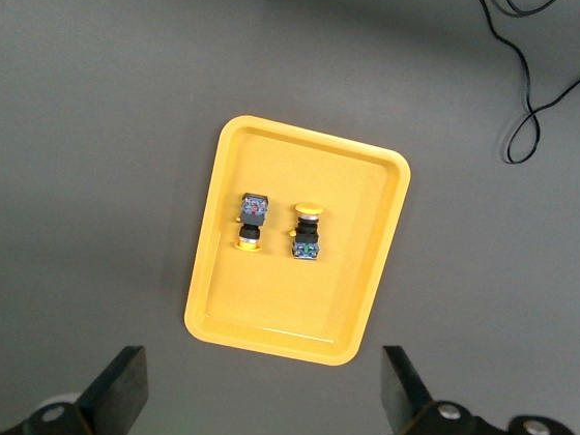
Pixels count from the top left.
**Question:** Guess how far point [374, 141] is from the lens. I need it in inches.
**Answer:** approximately 22.4 in

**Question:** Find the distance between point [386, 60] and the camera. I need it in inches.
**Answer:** approximately 21.5 in

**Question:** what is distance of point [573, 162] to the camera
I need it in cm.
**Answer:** approximately 59.0 cm

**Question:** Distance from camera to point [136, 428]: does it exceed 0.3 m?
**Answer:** yes

